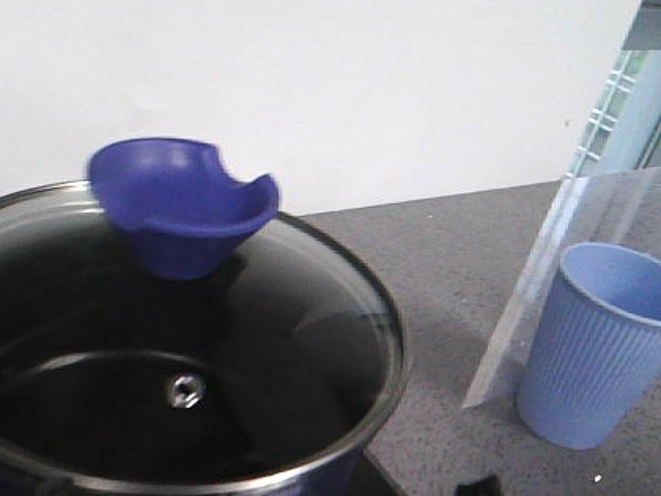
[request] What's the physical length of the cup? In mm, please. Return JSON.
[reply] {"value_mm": 118}
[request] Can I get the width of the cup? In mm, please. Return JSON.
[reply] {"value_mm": 71}
